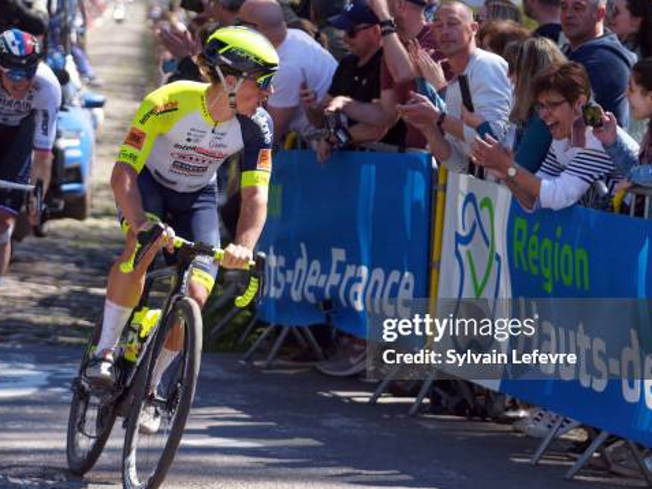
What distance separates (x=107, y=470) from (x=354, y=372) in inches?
134

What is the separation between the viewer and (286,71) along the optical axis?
12225 mm

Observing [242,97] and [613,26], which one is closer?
[242,97]

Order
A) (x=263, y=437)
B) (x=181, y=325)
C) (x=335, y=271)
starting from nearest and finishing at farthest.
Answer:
(x=181, y=325)
(x=263, y=437)
(x=335, y=271)

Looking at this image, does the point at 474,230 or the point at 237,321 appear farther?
the point at 237,321

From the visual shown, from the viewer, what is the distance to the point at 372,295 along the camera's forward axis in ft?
37.1

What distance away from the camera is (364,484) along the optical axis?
8535mm

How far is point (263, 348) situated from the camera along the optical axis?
13.0 m

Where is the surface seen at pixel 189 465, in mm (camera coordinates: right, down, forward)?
(-638, 1030, 8794)

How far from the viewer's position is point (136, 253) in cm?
808

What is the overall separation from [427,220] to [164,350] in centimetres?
311

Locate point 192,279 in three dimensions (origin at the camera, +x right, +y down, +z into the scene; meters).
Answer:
(-0.58, 0.15, 8.19)

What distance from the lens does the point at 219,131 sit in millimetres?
8454

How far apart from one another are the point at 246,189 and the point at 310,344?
4.27m

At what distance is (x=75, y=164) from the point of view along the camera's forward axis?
18864 mm

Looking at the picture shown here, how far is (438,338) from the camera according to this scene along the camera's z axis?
1055cm

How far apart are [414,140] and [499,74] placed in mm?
974

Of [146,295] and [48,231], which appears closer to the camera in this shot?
[146,295]

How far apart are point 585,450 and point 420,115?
2197mm

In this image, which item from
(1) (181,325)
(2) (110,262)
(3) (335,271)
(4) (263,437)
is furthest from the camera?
(2) (110,262)

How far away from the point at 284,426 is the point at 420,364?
1.13 metres

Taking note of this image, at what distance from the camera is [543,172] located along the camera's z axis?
953 cm

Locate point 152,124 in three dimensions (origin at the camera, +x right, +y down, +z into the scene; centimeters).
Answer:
(-77, -53, 839)
